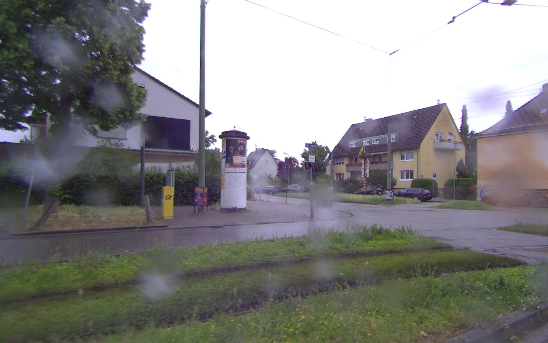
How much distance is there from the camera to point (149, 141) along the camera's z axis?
22237mm

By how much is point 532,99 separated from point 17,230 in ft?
135

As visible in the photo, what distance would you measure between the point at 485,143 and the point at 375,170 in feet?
44.1

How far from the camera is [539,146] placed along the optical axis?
28.0 metres

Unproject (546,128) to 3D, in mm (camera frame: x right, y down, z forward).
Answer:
(25120, -3822, 27650)

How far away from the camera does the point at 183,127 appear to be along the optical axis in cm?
2355

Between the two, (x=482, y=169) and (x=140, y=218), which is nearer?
(x=140, y=218)

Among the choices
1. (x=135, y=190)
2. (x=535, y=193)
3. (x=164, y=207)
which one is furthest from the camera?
(x=535, y=193)

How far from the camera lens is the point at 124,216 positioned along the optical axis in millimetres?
11802

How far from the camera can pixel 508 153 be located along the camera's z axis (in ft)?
98.3

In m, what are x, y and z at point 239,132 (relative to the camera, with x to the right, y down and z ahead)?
(-1.79, -1.94, 15.69)

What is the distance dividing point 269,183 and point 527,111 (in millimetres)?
42050

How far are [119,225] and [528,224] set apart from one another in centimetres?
1350

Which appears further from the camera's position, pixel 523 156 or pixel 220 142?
pixel 523 156

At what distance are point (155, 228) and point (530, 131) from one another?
113 feet

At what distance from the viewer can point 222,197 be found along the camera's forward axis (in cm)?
1557

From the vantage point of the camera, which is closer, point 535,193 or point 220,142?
point 220,142

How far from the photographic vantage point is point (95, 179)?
16277 mm

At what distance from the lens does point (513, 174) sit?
29583 millimetres

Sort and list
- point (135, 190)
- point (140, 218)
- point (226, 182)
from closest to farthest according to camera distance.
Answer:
point (140, 218) < point (226, 182) < point (135, 190)

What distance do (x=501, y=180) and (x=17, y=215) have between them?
124 ft

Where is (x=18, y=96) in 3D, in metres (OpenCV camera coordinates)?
(-10.73, -3.02, 12.67)

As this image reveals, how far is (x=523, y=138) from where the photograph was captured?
95.1 ft
